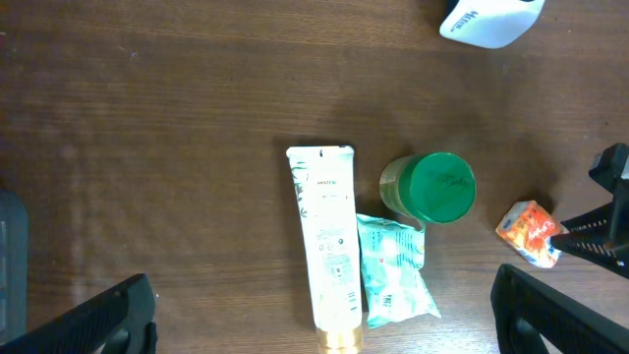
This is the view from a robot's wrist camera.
Input: Can you estimate how wide the orange-red packet seen at (527, 227) actually is?
a: 11 cm
b: 17 cm
c: 26 cm
d: 8 cm
Output: d
Input: what depth is the white tube seen at (321, 163) at
a: 34 cm
b: 24 cm
c: 17 cm
Output: a
Input: In this picture, how far from the camera is the orange-red packet seen at (527, 227)?
a: 22 cm
b: 37 cm
Output: b
Input: How far apart, point to point, are the orange-red packet seen at (527, 227) and the gold cap seen at (335, 338)?
a: 16 cm
b: 6 cm
c: 10 cm
d: 25 cm
Output: d
